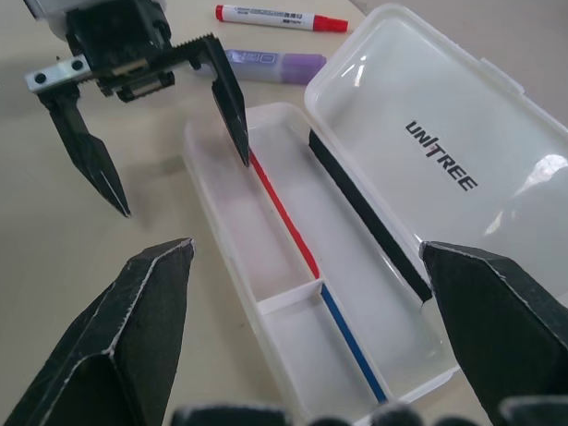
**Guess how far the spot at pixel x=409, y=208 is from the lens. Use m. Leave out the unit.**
0.206

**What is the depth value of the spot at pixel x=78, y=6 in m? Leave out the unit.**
0.178

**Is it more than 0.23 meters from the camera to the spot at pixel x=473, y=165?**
No

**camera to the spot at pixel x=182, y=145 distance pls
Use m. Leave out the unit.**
0.258

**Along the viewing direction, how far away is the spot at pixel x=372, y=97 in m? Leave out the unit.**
0.226

